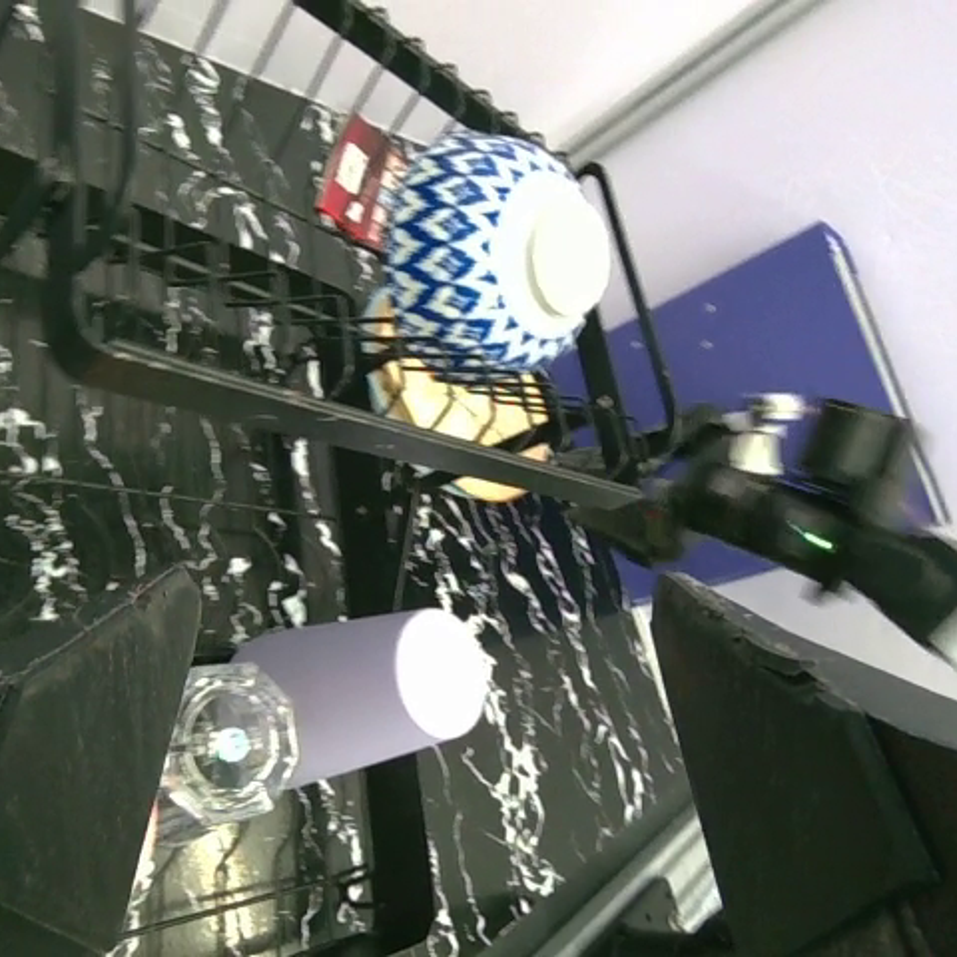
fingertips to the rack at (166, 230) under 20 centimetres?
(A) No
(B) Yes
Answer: A
